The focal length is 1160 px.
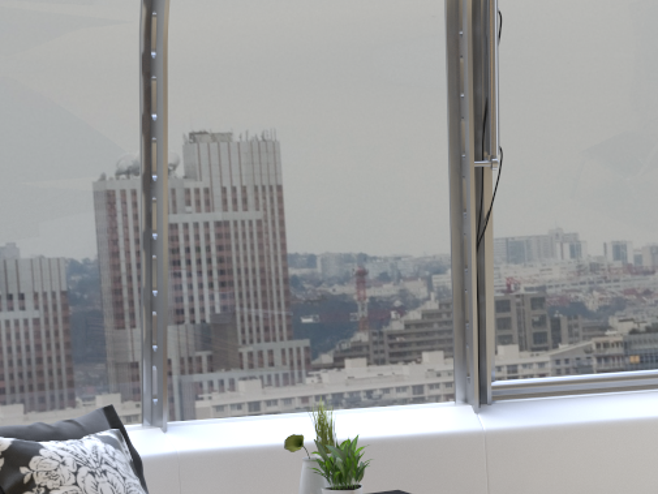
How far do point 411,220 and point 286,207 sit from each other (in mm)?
654

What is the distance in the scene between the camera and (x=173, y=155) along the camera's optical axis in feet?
19.4

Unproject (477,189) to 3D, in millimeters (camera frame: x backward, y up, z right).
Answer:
(-5975, 291, 763)

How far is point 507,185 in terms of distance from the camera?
6.02 metres

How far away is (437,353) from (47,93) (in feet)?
7.90

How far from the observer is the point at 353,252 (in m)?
6.06

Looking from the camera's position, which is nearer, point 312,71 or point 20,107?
point 20,107

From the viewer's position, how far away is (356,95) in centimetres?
588

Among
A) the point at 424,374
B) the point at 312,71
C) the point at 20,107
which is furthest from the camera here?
the point at 424,374

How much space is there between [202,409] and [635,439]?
2278 millimetres

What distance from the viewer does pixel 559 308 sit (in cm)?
619

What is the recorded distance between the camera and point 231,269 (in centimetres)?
605

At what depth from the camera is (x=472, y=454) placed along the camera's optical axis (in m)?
5.75

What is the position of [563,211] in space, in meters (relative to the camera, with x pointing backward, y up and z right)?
(-6.07, 0.18, 1.23)

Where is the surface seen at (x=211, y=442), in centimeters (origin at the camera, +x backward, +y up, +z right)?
(-578, -99, -59)

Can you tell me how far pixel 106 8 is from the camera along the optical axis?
18.4 ft

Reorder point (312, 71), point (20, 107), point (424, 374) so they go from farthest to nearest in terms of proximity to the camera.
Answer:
point (424, 374) > point (312, 71) > point (20, 107)

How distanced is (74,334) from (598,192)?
280cm

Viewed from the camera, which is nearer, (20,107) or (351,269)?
(20,107)

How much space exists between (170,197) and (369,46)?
126 centimetres

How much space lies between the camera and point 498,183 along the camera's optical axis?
237 inches

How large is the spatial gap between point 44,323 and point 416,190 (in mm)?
2002

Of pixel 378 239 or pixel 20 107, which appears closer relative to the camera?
pixel 20 107
